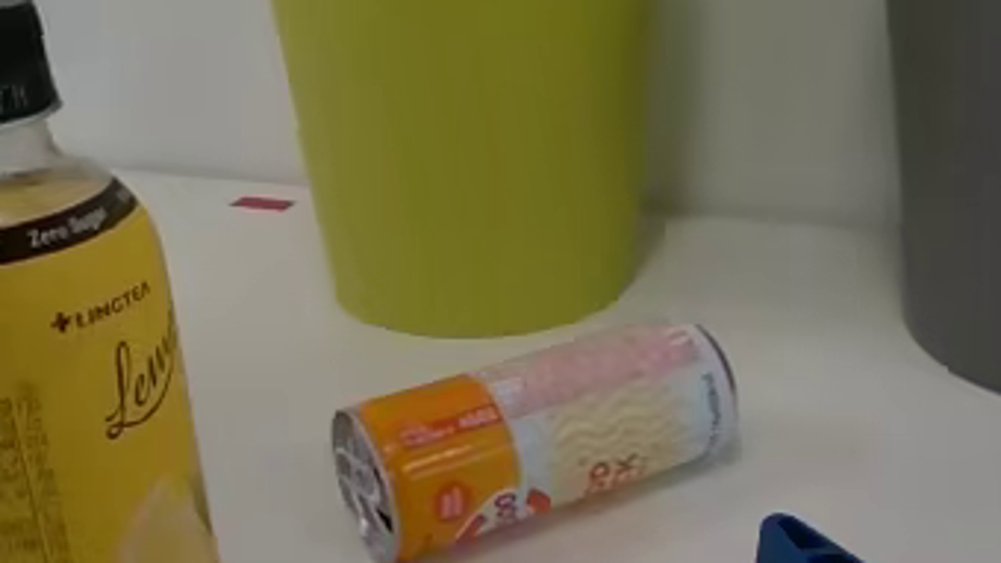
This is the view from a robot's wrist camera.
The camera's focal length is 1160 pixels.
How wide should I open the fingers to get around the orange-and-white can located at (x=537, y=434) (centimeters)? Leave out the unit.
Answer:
5.1
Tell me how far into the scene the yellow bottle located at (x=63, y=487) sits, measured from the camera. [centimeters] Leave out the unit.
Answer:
22.5
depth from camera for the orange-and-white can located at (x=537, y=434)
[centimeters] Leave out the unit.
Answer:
37.2
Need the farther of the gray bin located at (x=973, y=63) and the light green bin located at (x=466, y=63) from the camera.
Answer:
light green bin
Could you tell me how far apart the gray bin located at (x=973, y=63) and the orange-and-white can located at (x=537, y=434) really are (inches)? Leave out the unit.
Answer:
7.9
